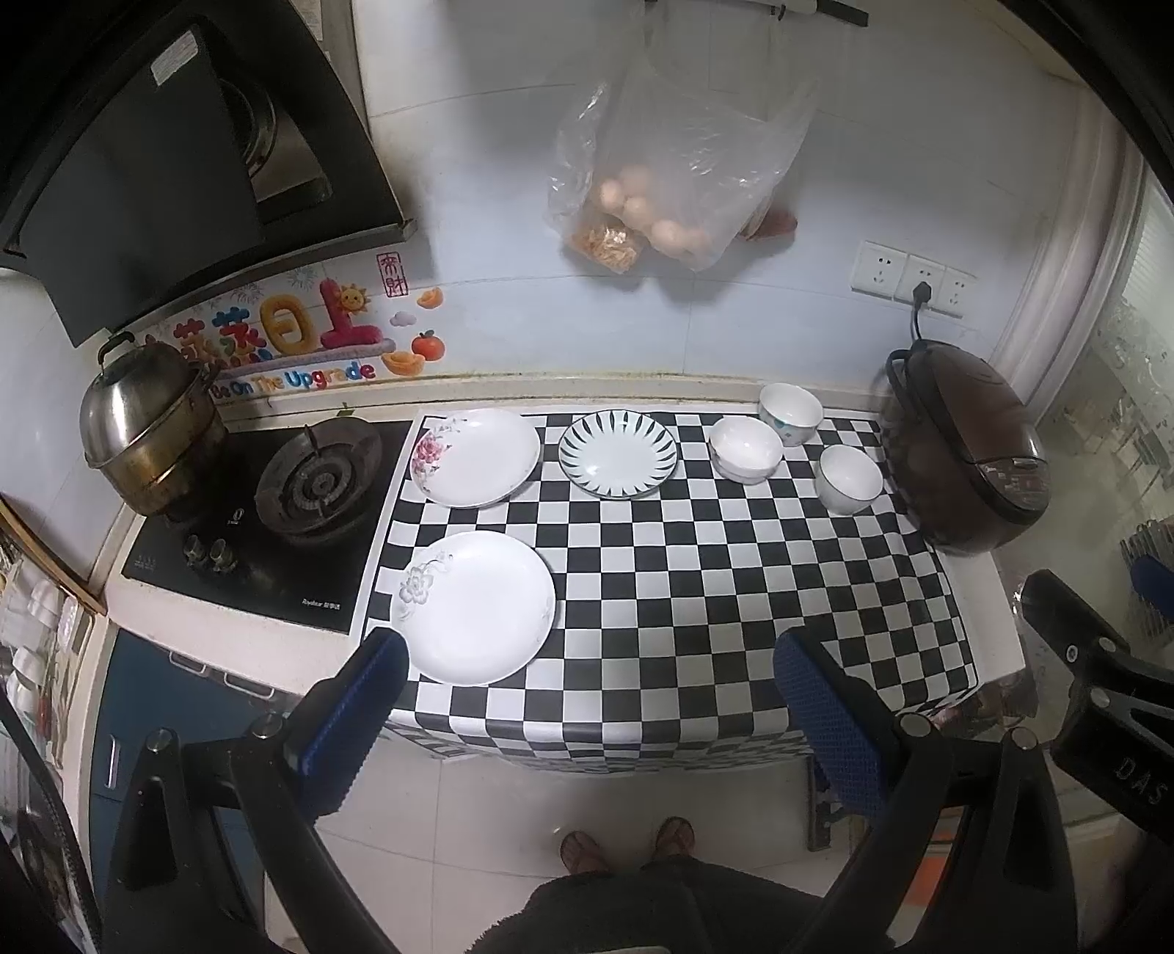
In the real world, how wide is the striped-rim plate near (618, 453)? 181 mm
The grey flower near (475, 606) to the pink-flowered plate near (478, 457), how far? 256 mm
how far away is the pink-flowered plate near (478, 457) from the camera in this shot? 701 mm
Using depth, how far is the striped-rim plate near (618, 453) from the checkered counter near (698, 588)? 248 mm
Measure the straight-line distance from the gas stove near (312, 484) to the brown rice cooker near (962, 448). 961 mm
